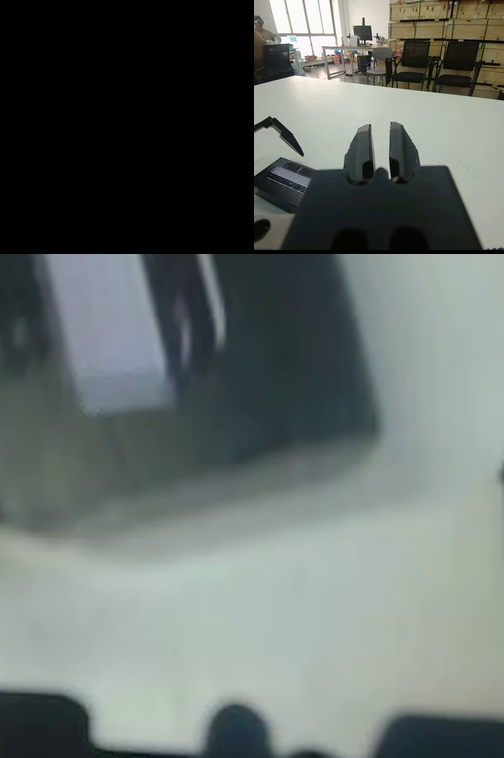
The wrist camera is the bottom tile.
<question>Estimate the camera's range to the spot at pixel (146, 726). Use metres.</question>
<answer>~0.109 metres</answer>
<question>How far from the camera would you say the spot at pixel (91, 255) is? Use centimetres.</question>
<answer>~9.6 centimetres</answer>
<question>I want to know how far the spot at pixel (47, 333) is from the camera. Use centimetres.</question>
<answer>~9.6 centimetres</answer>
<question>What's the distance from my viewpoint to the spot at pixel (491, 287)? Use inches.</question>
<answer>~4.5 inches</answer>
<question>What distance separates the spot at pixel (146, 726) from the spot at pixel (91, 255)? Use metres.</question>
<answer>~0.072 metres</answer>
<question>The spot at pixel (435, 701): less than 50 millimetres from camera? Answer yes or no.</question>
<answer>No</answer>
